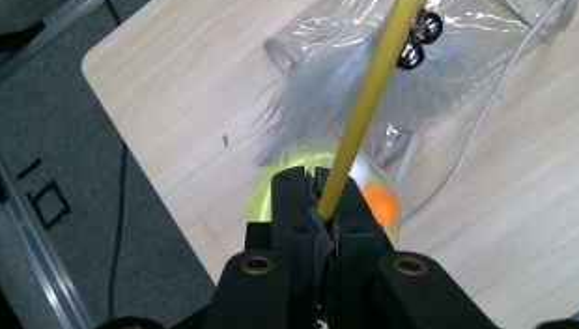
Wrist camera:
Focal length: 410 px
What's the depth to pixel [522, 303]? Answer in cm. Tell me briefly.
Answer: I'd say 44 cm.
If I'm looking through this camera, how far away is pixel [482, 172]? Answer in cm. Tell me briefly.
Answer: Maybe 46 cm.
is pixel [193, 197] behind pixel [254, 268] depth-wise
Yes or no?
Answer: yes
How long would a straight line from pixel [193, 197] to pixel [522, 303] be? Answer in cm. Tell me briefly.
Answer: About 39 cm, straight-line.
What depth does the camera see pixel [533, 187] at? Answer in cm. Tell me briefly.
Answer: It's roughly 45 cm from the lens.
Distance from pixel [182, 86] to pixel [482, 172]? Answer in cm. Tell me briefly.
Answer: Straight line: 38 cm.
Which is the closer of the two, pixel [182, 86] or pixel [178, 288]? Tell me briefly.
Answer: Pixel [182, 86] is closest.
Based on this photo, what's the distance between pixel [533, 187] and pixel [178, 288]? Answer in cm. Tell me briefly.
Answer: Roughly 96 cm in a straight line.
